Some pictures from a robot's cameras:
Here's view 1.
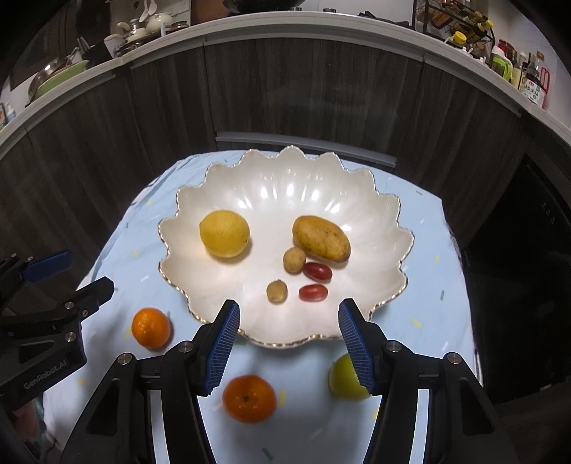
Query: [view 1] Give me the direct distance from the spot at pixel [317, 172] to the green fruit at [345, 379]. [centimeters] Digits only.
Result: 27.4
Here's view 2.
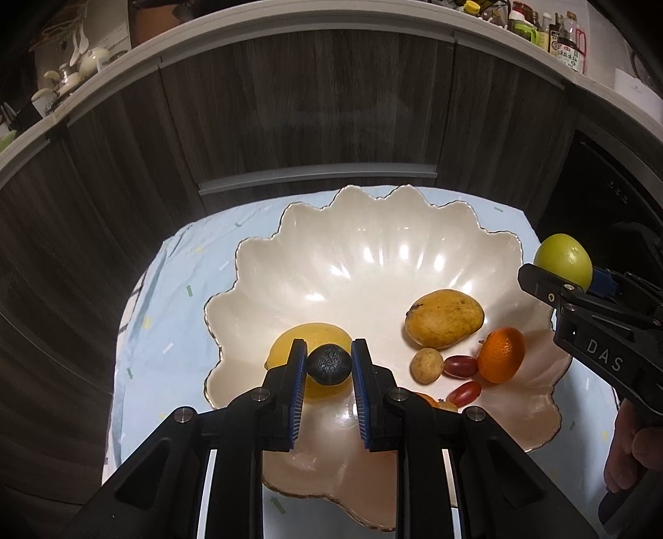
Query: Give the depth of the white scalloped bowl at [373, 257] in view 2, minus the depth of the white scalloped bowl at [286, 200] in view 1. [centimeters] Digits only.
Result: -6.9
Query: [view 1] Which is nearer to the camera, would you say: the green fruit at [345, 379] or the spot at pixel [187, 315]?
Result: green fruit at [345, 379]
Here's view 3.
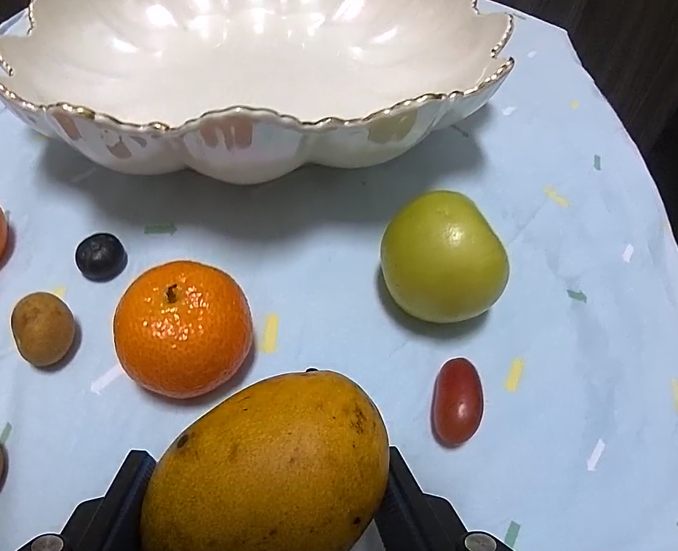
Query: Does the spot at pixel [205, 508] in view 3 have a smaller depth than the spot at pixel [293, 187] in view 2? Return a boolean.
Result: true
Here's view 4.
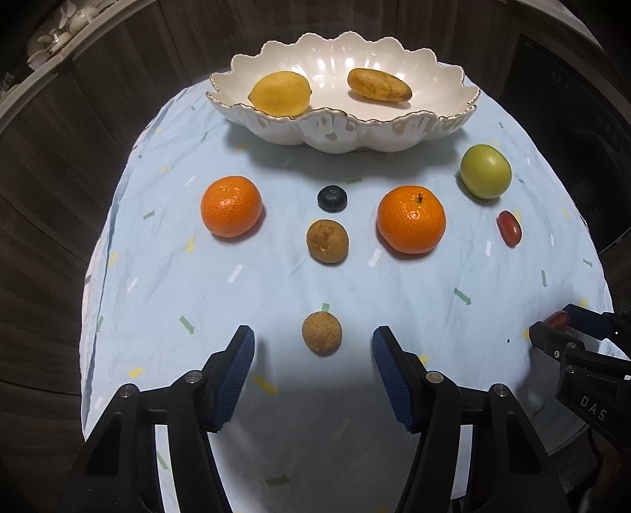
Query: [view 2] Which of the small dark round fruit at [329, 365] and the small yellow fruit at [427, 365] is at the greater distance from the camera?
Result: small yellow fruit
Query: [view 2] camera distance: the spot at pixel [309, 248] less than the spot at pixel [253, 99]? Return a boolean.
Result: true
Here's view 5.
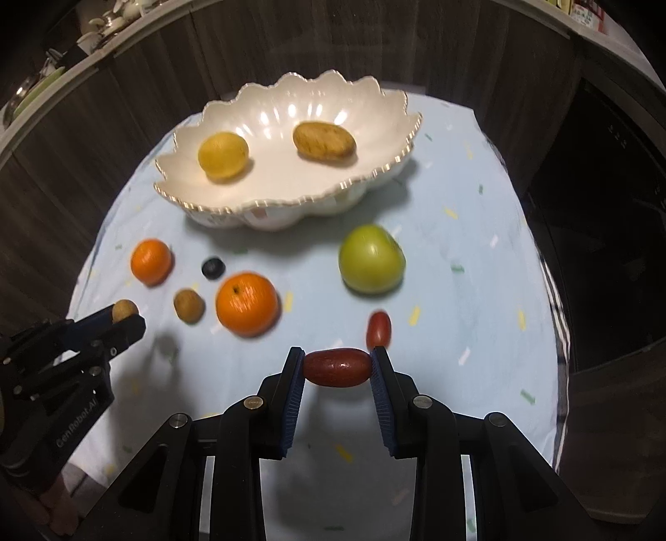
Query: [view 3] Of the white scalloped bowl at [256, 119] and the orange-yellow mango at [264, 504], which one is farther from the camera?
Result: white scalloped bowl
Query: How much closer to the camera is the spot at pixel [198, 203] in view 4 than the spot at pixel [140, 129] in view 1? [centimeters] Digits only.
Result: 45.9
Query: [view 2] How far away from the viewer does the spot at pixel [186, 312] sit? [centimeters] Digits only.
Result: 23.9
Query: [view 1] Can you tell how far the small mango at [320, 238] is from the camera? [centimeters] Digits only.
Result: 24.6
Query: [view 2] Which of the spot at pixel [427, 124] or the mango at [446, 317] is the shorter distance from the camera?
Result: mango at [446, 317]
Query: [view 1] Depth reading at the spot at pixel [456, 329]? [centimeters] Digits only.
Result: 20.1
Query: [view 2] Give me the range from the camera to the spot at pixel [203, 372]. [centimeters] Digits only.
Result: 19.9
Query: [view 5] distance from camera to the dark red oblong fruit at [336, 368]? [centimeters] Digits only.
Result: 10.7
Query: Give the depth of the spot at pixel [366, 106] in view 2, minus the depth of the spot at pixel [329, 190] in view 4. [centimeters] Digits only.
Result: 24.7
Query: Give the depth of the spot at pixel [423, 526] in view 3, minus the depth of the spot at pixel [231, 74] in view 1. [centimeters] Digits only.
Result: -38.7
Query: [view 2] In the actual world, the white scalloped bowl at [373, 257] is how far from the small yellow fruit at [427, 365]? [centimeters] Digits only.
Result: 12.2
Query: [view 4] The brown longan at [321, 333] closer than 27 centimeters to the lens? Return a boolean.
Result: true
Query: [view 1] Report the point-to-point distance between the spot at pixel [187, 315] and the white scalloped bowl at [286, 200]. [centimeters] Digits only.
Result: 20.9
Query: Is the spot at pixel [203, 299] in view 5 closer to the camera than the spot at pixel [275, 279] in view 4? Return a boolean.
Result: false
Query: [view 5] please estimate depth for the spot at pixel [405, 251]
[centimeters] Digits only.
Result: 21.0
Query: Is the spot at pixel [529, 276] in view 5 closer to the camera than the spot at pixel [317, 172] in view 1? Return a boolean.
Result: true
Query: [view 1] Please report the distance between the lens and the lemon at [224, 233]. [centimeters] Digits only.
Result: 23.1
